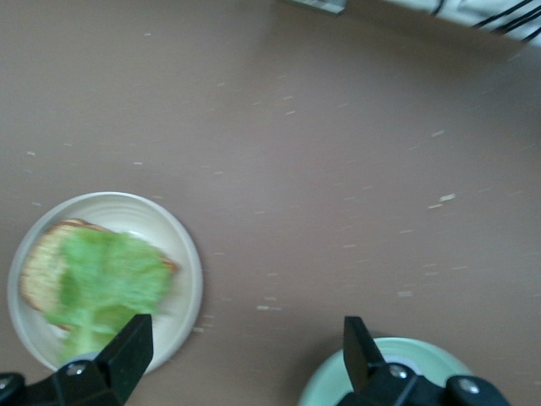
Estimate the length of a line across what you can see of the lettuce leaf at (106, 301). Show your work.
Physical size ≈ 12.5 cm
Edges: (95, 350), (123, 233)
Size in the image = √((123 − 95)² + (350 − 233)²) = 120 px
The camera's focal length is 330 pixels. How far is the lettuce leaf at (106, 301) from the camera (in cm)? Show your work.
Depth = focal length × physical size / size in the image = 330 × 12.5 / 120 = 34.4 cm
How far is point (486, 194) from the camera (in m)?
0.380
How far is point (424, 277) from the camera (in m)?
0.370
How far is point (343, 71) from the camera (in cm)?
39.8
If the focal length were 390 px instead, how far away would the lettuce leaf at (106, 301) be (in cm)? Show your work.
Depth = focal length × physical size / size in the image = 390 × 12.5 / 120 = 40.6 cm
